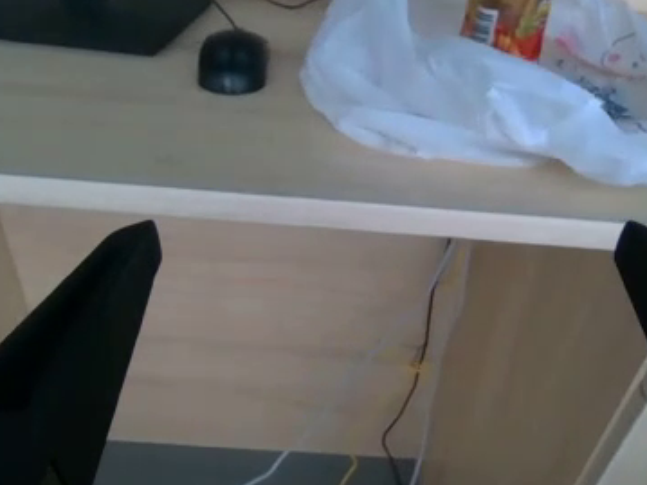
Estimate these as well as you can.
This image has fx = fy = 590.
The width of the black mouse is 4.9 cm.
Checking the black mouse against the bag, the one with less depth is the bag.
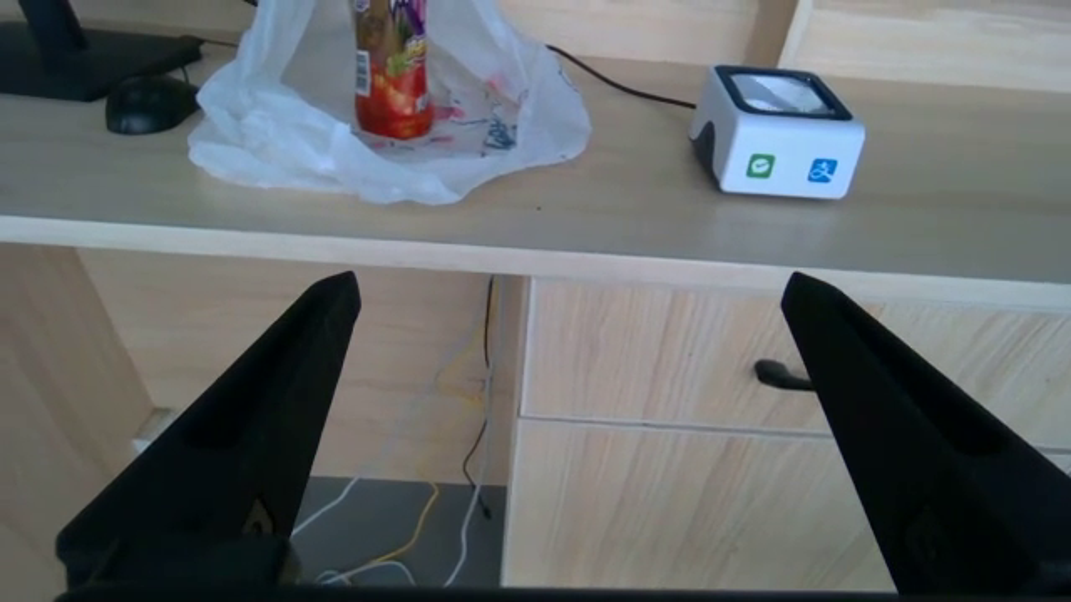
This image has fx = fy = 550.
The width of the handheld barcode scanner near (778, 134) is 12.5 cm.
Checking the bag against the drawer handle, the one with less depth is the bag.
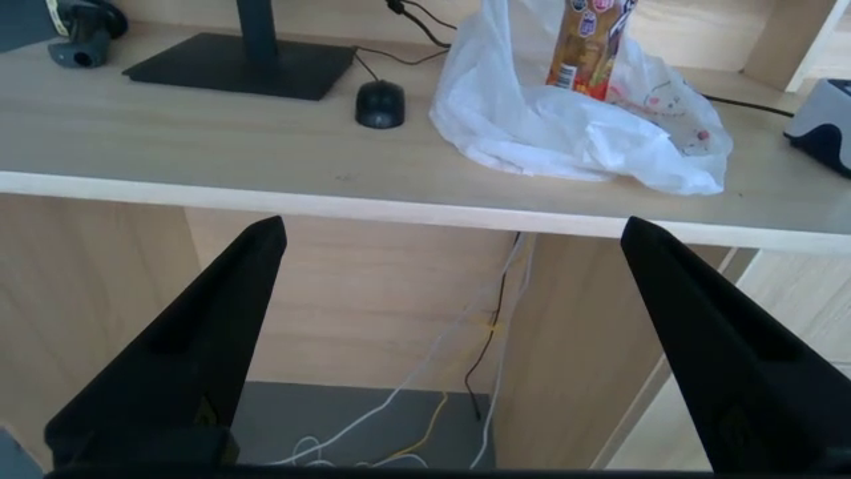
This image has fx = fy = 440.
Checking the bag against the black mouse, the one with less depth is the bag.
